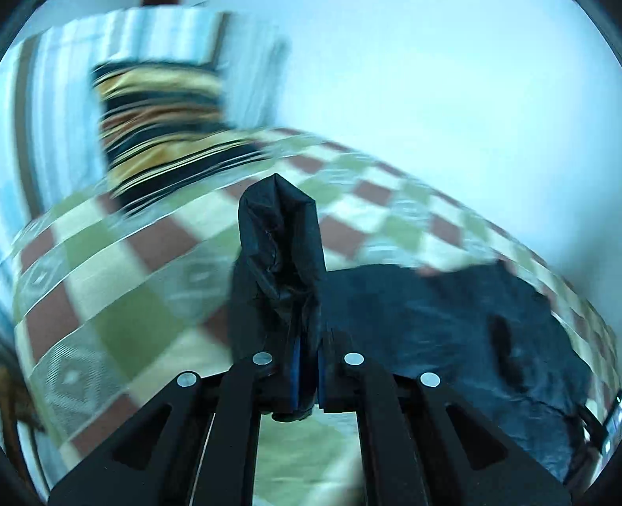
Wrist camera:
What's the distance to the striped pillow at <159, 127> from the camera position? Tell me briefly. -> Roughly 16.3 inches from the viewpoint.
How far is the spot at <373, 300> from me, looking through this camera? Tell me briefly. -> 11.9 inches, roughly.
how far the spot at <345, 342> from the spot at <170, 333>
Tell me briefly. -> It comes to 8.7 inches.
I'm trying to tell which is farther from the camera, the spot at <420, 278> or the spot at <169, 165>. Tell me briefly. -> The spot at <169, 165> sits farther back.
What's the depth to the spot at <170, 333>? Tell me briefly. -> About 8.8 inches.
